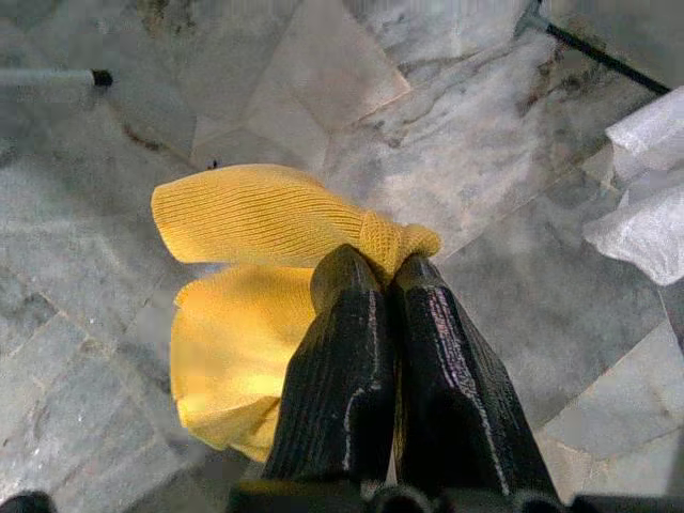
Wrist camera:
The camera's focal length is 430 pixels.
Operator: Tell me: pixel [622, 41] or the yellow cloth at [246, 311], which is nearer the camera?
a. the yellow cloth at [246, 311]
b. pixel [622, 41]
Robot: a. the yellow cloth at [246, 311]
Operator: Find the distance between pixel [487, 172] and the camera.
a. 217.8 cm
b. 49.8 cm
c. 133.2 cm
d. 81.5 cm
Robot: d. 81.5 cm
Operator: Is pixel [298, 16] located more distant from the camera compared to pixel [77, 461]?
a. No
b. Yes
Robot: b. Yes
